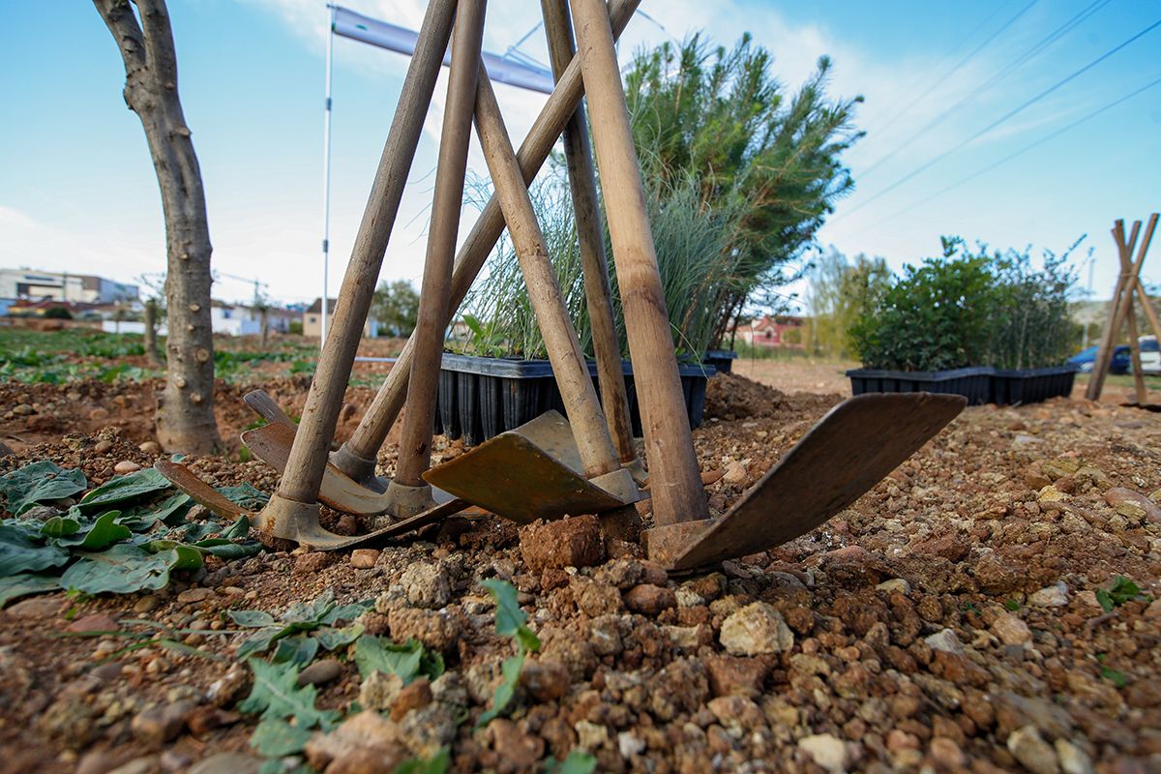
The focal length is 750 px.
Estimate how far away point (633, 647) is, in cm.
58.4
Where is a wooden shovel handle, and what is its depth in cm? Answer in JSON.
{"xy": [542, 288], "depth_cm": 81.5}
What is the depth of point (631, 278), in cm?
72.3
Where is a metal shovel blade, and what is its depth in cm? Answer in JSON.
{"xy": [304, 529], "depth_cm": 80.4}
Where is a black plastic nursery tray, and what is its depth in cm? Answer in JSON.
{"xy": [528, 396], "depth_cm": 136.5}
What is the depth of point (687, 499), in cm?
68.5
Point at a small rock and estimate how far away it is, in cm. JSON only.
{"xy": [562, 543], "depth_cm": 69.1}
